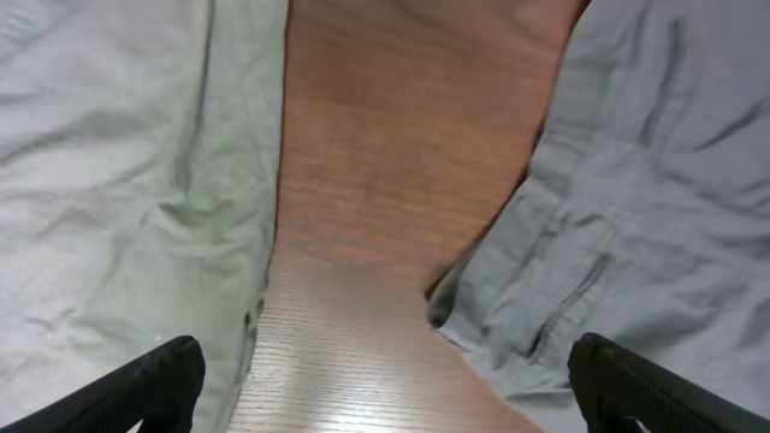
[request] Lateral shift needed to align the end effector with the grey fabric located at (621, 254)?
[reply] Right 8.8 inches
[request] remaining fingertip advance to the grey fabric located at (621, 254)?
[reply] 9.9 inches
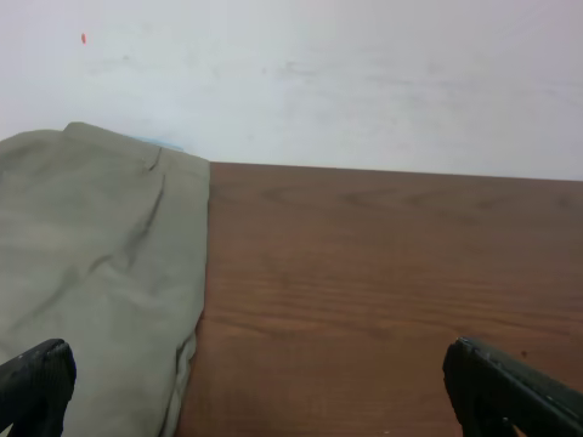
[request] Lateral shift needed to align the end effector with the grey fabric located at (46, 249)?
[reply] Left 6.8 inches
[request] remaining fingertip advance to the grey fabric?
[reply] 7.9 inches
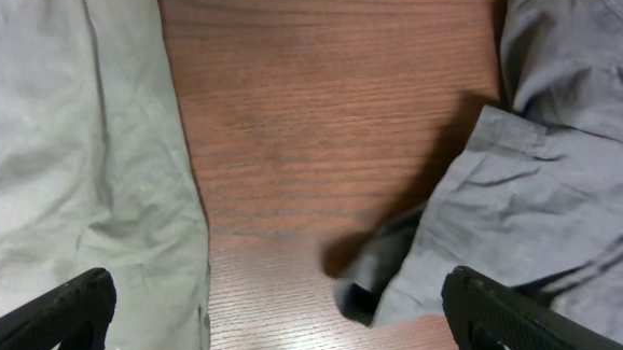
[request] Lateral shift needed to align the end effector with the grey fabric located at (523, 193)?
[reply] Right 8.2 inches
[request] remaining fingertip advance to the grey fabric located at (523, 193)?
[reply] 7.4 inches
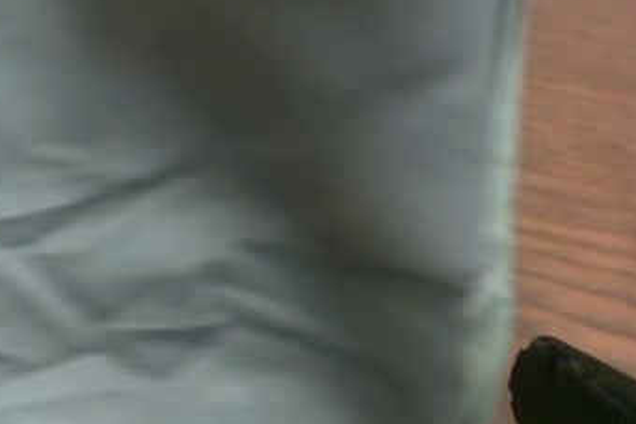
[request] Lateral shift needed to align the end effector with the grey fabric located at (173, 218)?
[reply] Left 0.8 inches
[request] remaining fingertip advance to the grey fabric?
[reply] 4.6 inches
